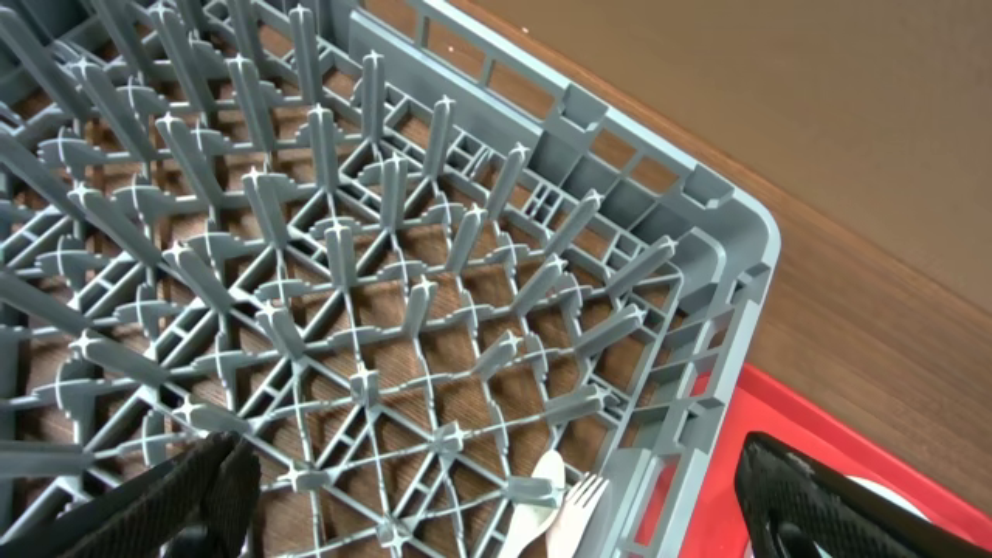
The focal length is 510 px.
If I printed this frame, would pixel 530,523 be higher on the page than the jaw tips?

No.

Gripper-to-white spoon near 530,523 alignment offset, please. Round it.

Slide 2 centimetres to the right and 18 centimetres down.

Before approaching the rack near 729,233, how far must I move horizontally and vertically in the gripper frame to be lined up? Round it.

The alignment correction needed for the rack near 729,233 in the end effector's frame is 16 centimetres to the right and 5 centimetres down.

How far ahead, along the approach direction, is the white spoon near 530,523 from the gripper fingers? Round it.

Still 13 centimetres.

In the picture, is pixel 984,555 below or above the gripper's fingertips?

In the picture, pixel 984,555 is below the gripper's fingertips.

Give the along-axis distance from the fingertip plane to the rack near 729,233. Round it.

25 centimetres or so.

